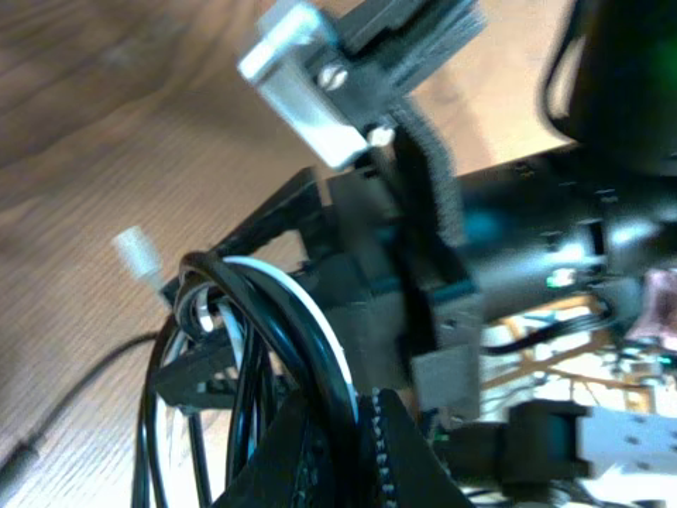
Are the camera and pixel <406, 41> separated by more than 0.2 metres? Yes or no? no
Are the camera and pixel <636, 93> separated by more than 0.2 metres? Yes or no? no
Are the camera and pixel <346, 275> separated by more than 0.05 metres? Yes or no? yes
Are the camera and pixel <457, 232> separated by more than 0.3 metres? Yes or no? no
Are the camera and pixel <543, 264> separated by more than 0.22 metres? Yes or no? no
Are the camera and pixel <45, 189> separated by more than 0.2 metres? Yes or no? yes
